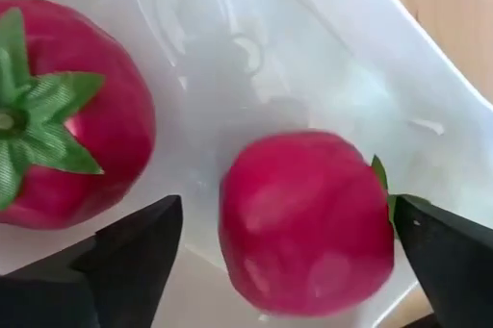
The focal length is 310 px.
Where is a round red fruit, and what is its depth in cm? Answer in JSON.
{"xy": [305, 223], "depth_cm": 10.2}
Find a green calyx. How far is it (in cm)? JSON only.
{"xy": [41, 108], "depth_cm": 7.3}
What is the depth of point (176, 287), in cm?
16.9
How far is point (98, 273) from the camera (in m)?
0.060
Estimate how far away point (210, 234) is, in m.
0.163
